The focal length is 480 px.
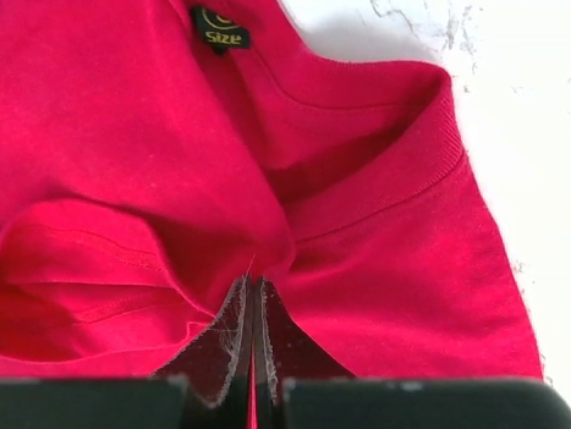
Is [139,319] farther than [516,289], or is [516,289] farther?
[139,319]

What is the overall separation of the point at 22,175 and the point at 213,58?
0.10 m

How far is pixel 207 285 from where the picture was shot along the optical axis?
16.9 centimetres

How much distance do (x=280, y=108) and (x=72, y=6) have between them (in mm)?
79

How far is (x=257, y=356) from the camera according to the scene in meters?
0.09

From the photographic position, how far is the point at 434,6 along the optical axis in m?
0.14

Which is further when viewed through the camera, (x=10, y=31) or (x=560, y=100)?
(x=10, y=31)

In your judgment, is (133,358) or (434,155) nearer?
(434,155)

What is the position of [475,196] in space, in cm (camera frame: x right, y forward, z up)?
(5.7, 14.6, 0.5)

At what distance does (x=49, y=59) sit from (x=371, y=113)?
0.11 metres

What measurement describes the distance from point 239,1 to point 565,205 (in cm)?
11.4

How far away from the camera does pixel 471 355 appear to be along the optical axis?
6.44 inches

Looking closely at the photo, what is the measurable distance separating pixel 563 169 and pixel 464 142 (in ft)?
0.09

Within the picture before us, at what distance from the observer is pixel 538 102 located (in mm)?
138

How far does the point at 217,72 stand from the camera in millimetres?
148

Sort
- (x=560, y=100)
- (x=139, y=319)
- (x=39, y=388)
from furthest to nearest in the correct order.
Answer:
(x=139, y=319) → (x=560, y=100) → (x=39, y=388)

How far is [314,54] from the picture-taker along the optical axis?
142 mm

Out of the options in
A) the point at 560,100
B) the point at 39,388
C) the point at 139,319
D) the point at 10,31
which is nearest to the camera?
the point at 39,388

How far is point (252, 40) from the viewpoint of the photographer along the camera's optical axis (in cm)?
14.5

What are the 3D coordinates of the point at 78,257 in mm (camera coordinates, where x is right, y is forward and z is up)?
(-82, 186, -17)

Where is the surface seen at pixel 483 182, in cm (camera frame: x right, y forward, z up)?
(6.0, 14.8, 1.0)

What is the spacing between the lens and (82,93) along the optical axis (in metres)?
0.17

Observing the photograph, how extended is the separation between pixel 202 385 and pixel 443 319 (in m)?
0.11
